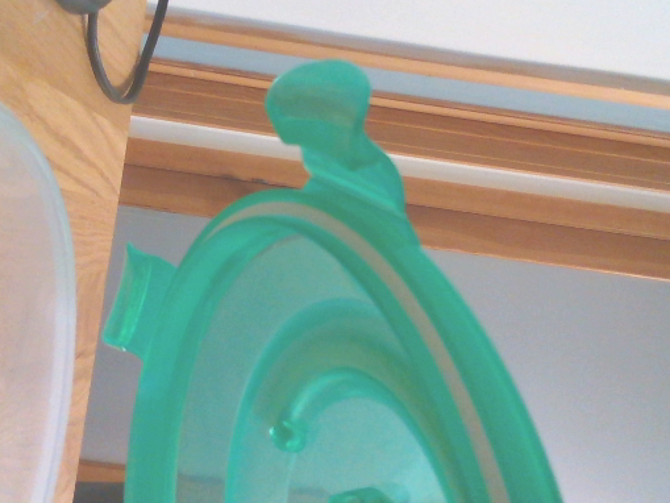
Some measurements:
viewer distance to pixel column 479, row 8 = 2.6 feet
pixel column 492, row 103 camera depth = 5.3 feet
pixel column 390, row 100 observed depth = 5.4 feet
depth to pixel column 624, row 115 = 5.1 feet
